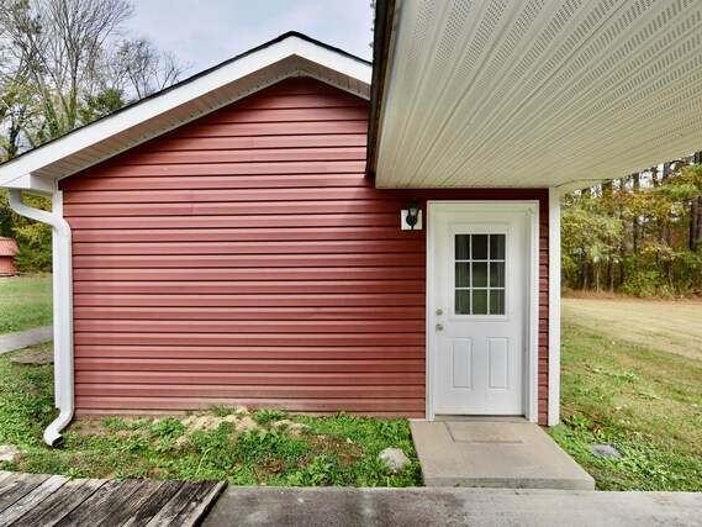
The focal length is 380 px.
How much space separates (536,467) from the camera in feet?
8.90

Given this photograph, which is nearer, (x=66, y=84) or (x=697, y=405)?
(x=697, y=405)

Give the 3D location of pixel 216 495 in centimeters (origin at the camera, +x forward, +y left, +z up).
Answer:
(237, 85, -147)

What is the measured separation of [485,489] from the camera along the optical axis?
252 cm

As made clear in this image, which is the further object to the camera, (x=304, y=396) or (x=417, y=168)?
(x=304, y=396)

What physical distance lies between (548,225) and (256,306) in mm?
2778

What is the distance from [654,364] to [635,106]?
5247 mm

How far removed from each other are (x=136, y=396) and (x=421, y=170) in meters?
3.31

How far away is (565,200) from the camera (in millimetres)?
10272

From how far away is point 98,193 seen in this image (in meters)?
3.48

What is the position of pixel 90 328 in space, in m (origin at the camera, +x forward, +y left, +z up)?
(3.51, 2.47, -0.62)

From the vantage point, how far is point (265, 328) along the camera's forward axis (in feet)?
11.7

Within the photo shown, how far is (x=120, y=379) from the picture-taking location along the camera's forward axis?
3530 millimetres

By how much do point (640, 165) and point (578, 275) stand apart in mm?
12505

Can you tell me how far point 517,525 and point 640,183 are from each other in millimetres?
14411

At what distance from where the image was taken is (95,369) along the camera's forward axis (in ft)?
11.6

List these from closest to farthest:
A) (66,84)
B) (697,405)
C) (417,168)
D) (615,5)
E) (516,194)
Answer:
(615,5)
(417,168)
(516,194)
(697,405)
(66,84)

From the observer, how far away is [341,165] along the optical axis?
3538 mm

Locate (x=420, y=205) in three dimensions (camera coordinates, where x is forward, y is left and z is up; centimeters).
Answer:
(351, -63, 53)

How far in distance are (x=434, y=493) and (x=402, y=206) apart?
7.44 feet

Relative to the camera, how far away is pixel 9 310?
7257 millimetres

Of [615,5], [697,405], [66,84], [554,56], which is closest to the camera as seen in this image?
[615,5]

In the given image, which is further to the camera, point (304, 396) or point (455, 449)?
point (304, 396)
